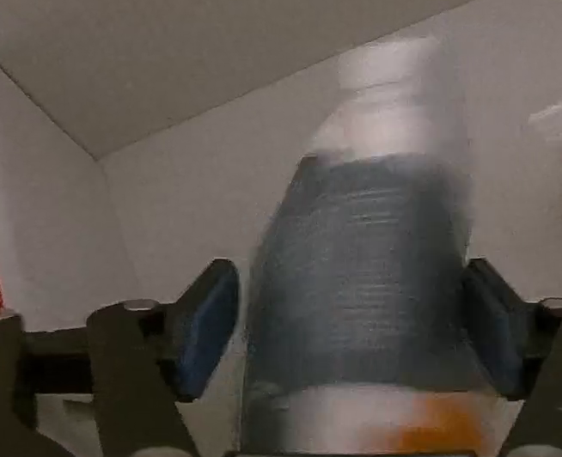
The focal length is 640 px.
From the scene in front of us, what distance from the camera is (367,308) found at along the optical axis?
0.375 ft

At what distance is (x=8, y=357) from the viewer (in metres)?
0.09

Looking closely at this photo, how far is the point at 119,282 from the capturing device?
0.680 ft

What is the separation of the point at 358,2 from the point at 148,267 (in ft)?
0.39

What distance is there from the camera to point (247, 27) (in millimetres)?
199

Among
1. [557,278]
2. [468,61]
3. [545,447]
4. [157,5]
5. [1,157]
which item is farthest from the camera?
[468,61]

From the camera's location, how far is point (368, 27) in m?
0.22

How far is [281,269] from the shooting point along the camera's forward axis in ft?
0.41

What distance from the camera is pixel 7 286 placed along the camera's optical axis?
12.8 centimetres

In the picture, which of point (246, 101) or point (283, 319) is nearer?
point (283, 319)

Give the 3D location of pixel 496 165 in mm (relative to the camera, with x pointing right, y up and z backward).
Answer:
(74, 21, -212)

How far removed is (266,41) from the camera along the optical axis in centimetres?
20.9

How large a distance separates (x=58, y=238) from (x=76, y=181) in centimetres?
4.2

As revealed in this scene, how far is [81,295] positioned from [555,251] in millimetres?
147

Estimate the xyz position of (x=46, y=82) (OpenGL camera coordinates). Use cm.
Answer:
(-7.3, 4.3, -18.7)

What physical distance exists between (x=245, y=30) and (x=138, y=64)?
0.119 ft

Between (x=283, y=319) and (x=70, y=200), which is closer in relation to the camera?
(x=283, y=319)

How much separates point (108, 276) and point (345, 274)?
0.10m

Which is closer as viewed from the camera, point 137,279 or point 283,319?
point 283,319

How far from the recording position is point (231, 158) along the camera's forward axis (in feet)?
0.76

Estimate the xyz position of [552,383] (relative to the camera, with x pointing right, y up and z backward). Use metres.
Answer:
(0.034, -0.021, -0.077)

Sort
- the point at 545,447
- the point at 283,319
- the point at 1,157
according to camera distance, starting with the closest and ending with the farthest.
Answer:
the point at 545,447, the point at 283,319, the point at 1,157

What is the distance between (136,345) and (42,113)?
128 millimetres
